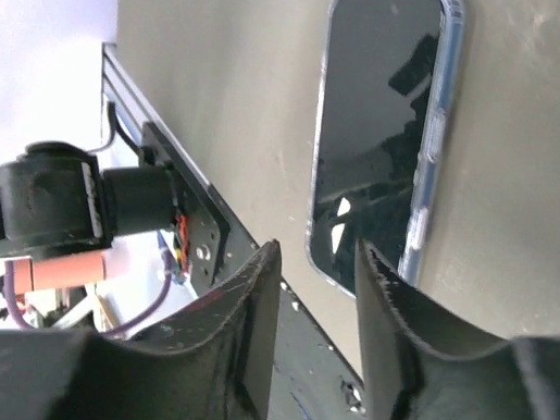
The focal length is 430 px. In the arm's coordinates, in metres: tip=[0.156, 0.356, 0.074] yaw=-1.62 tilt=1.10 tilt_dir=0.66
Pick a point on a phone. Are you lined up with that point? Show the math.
Phone: at (390, 58)
Going straight down, the gripper lands at: (420, 229)
Gap right in the image: about -0.014 m
Gap up in the image: about 0.072 m
Image right, in the arm's axes = (cos(yaw), sin(yaw)) = (cos(-1.62), sin(-1.62)) = (-0.049, -0.999)
Image up, in the arm's axes = (-sin(yaw), cos(yaw)) = (0.999, -0.049)
Move = gap right * image right + gap up * image up = -0.014 * (-0.049, -0.999) + 0.072 * (0.999, -0.049) = (0.073, 0.010) m
Goal = tip + move = (0.156, 0.356) + (0.073, 0.010) = (0.229, 0.366) m
Length of the move = sqrt(0.073^2 + 0.010^2) = 0.074 m
Lined up (within 0.02 m)? 0.074 >= 0.02, so no
